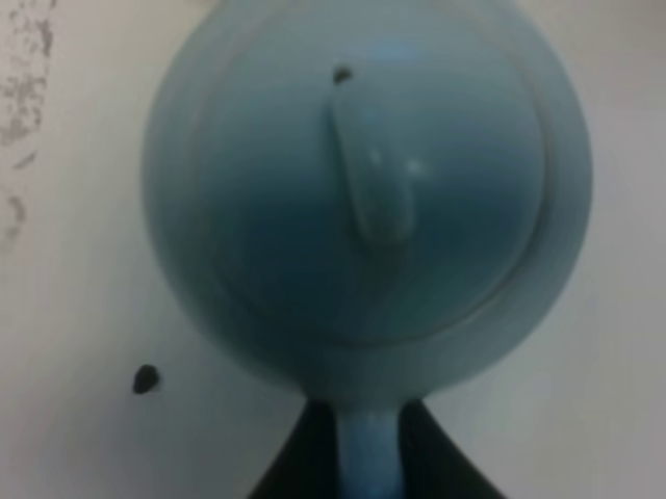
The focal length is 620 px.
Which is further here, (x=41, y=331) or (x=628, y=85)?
(x=628, y=85)

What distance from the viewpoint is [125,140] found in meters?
0.212

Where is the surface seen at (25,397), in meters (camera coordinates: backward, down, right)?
(-0.216, 0.049, -0.104)

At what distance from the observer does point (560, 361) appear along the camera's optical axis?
296 millimetres

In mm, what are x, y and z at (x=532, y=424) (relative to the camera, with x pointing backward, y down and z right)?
(-296, 80, 94)

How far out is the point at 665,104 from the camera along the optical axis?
0.294 metres

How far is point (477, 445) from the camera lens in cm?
28.5

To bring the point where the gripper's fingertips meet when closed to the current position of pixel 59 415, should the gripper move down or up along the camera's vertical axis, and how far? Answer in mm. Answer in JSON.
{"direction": "down", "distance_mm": 26}

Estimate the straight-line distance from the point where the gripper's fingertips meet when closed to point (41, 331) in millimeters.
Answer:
139

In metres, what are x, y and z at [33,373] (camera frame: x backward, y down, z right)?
(-0.216, 0.041, -0.101)

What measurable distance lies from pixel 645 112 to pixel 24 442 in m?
0.291

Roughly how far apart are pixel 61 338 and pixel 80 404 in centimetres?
2.5

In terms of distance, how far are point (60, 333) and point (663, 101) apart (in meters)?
0.276

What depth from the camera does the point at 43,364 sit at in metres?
0.216

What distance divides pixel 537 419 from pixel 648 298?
8.3 centimetres

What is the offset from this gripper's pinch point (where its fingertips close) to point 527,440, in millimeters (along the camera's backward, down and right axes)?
(-178, 57, 87)

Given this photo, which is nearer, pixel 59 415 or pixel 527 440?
pixel 59 415

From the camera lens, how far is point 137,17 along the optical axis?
0.207 metres

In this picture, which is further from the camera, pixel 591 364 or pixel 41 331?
pixel 591 364

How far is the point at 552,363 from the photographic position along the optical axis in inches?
11.56

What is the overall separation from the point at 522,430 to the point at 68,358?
0.660ft

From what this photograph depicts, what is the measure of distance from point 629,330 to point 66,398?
10.04 inches

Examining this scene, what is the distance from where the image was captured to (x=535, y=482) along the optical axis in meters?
0.306

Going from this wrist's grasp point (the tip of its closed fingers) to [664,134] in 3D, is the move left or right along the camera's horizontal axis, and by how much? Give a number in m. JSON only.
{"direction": "right", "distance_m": 0.152}

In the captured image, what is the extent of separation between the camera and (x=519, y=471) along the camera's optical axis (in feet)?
0.984
